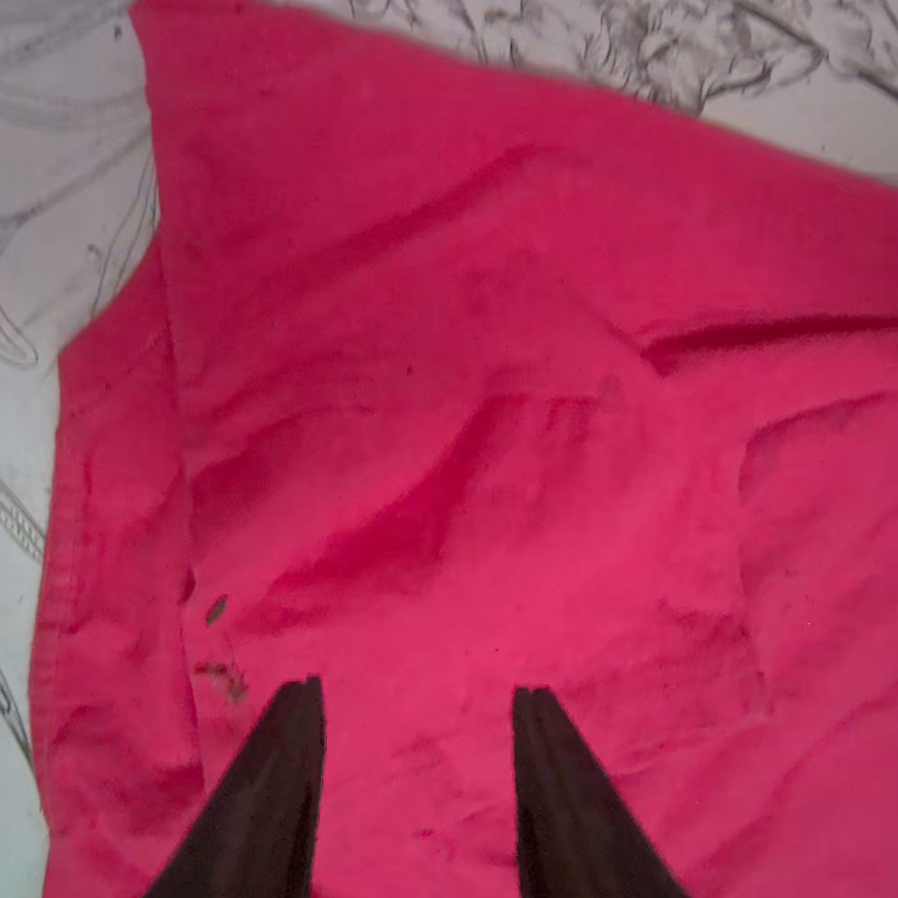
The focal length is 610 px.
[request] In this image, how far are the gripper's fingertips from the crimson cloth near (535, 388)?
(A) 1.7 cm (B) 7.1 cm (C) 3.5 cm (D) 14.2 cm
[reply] D
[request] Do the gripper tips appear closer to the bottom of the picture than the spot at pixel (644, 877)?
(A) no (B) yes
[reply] A
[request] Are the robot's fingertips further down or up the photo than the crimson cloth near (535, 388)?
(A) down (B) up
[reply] A
